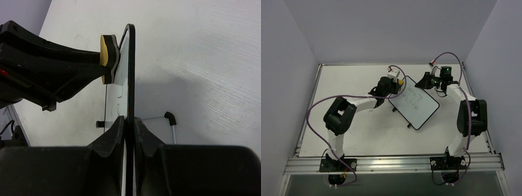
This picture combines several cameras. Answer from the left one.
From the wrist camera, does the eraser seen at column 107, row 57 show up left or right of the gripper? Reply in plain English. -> Left!
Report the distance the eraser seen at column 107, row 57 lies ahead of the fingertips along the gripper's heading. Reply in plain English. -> About 8.0 cm along the axis.
